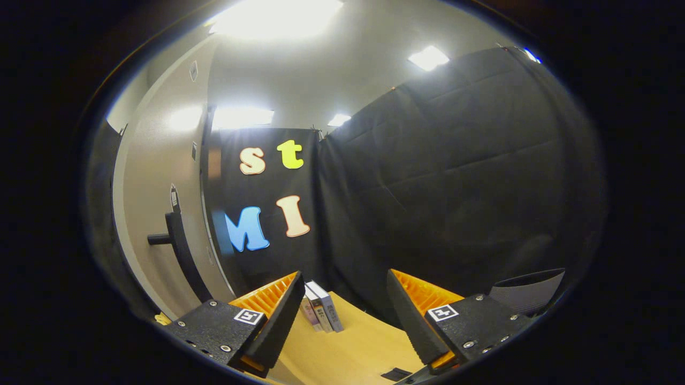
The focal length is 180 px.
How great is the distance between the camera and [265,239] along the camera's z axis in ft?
3.297

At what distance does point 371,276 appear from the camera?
3.091 ft

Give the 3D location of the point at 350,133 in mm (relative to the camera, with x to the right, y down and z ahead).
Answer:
(20, -517, 1119)

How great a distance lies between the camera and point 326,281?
1.151 metres

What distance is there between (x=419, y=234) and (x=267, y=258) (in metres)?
0.895

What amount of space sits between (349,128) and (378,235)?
2.704 feet

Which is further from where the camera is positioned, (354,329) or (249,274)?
(249,274)

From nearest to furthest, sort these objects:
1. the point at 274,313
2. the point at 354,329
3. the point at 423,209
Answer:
the point at 274,313
the point at 354,329
the point at 423,209

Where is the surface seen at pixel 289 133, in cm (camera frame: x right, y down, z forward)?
(-52.5, -68.2, 142.8)

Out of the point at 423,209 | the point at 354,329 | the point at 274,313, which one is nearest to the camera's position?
the point at 274,313

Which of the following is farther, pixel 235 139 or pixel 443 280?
pixel 235 139

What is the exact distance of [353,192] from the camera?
1.094 meters

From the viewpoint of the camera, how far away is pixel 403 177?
2.505 feet

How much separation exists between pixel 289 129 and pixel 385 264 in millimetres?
1482

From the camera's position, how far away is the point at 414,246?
714 mm

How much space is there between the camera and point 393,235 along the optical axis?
0.822 metres

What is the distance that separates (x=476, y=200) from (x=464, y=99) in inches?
17.80

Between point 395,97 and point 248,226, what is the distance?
120.4cm

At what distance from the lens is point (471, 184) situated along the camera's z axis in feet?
1.650

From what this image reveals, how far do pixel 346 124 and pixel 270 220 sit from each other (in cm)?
92.9

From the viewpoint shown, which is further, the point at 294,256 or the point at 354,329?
the point at 294,256

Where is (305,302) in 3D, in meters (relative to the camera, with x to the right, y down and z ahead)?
(-0.136, 0.386, 0.465)

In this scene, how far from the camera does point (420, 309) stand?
2.99 inches
